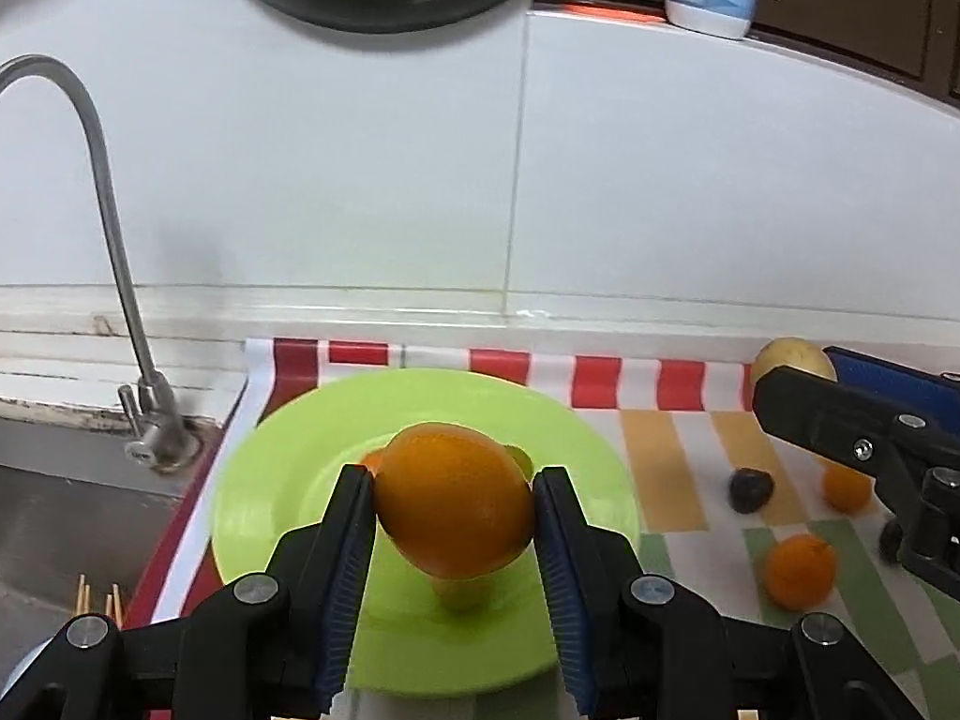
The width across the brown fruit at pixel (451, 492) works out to 31 millimetres.
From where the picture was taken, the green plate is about 218 millimetres away.
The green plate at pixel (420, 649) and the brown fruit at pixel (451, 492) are 149 millimetres apart.
